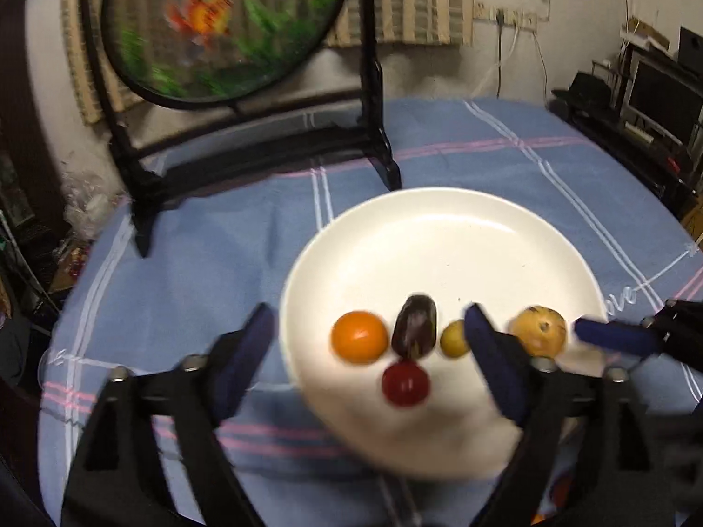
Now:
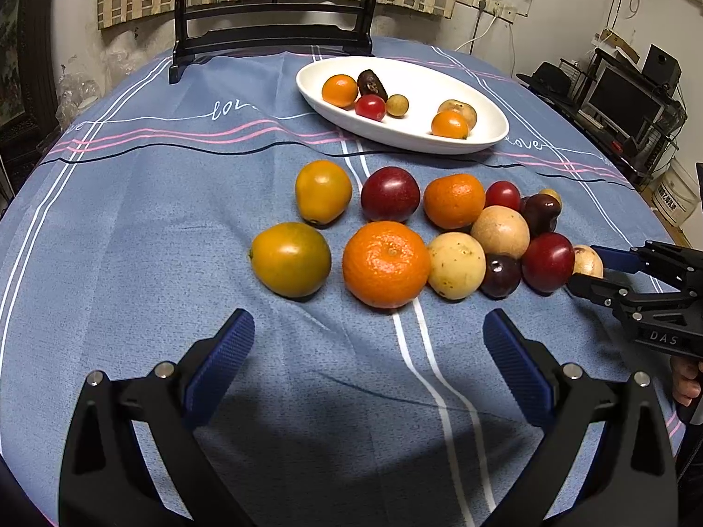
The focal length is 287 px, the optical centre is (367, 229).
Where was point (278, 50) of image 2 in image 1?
[267, 174]
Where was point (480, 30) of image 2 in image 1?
[504, 50]
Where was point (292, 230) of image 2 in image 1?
out of view
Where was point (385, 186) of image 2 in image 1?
out of view
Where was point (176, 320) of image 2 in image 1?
out of view
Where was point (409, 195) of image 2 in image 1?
out of view
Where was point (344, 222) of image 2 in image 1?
out of view
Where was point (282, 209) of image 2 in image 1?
out of view
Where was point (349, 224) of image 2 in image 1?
out of view
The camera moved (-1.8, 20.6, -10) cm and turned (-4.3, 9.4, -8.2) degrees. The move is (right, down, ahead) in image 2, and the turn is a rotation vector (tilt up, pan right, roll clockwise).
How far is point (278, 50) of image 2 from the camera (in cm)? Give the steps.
Match in image 1: (267, 174)
Lens distortion: too large to triangulate
Estimated depth ≈ 45.0 cm
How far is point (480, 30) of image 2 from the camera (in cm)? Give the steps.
Match in image 1: (504, 50)
Lens distortion: too large to triangulate
Estimated depth ≈ 101.2 cm
